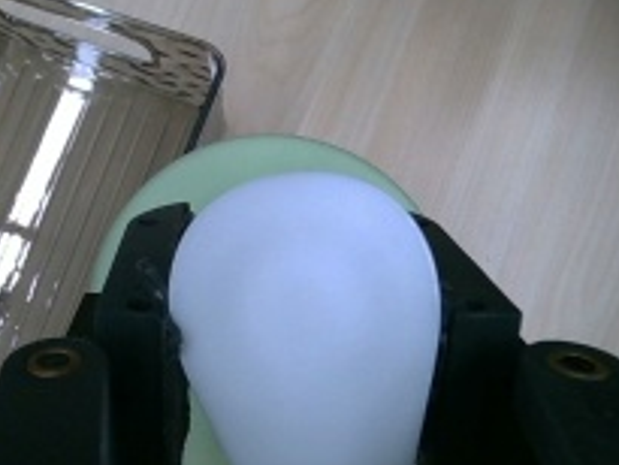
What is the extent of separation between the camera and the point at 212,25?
338mm

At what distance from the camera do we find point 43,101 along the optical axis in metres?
0.322

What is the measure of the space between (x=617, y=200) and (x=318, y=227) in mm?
297

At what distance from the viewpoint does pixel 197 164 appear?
0.128 metres

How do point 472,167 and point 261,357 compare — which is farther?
point 472,167

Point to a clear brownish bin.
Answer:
(40,19)

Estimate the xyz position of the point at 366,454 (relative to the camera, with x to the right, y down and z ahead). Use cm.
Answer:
(0.6, 2.6, 7.9)

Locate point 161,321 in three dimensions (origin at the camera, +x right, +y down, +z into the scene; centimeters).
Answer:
(-1.9, 1.1, 8.0)

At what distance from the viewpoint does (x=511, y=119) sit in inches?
13.56

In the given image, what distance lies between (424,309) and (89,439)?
4.4 centimetres

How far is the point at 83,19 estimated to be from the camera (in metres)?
0.261

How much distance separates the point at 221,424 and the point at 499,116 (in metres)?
0.294

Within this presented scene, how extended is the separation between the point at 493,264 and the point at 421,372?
26.1 cm

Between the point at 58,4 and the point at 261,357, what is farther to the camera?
the point at 58,4

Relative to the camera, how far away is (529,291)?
332 millimetres

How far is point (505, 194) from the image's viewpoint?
13.33 inches

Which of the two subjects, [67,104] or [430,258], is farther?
[67,104]

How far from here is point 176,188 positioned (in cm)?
12.6

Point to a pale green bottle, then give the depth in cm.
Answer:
[249,158], 12.7 cm
